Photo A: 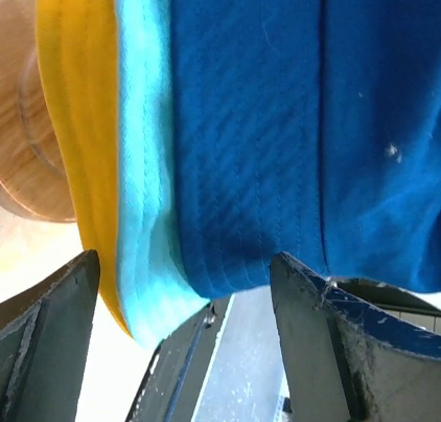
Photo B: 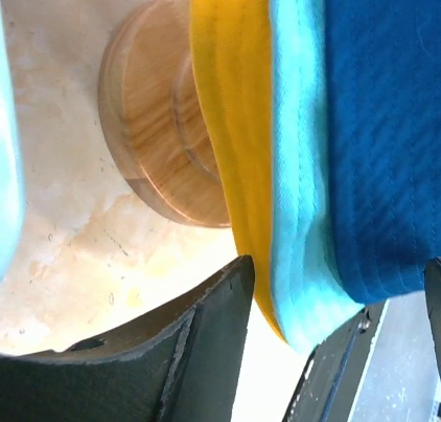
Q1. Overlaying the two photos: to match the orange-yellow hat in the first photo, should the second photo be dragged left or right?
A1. left

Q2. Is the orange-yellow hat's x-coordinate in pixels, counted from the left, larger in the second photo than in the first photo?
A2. yes

